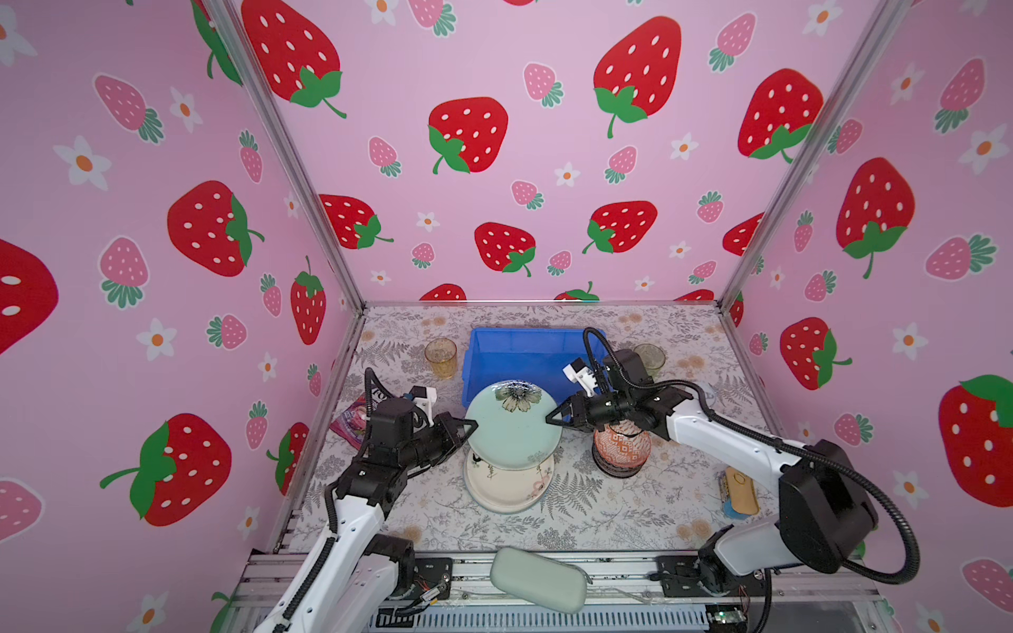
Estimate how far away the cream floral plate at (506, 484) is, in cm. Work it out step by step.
Edges: (463, 480), (550, 487)
Physical size: about 19.4 cm
Apparent size = sqrt((550 - 463)^2 + (487 - 480)^2) = 87 px
Focal length: about 390 px
Distance from the camera = focal length * physical size / apparent size = 390 * 19.4 / 87 = 87.0 cm
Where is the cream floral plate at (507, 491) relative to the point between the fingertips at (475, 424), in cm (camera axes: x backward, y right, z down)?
-5.6, 6.4, 16.0
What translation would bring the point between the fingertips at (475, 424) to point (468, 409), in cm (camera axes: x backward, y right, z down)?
-1.3, -1.5, -2.8
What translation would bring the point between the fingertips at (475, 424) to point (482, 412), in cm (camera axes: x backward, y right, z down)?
-2.8, 1.2, -1.8
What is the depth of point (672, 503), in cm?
85.4
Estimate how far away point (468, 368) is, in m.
0.972
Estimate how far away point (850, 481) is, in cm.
45.3
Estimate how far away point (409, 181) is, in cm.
97.2
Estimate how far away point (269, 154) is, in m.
0.853
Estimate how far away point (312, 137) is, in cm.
86.8
